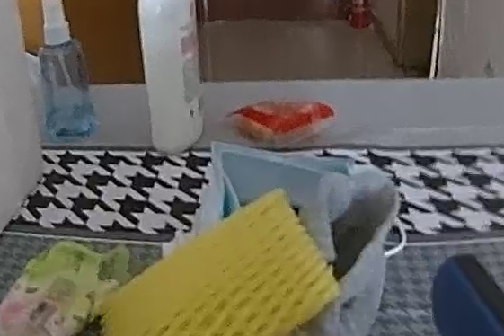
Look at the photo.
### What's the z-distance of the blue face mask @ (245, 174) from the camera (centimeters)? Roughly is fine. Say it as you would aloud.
thirty-five centimetres

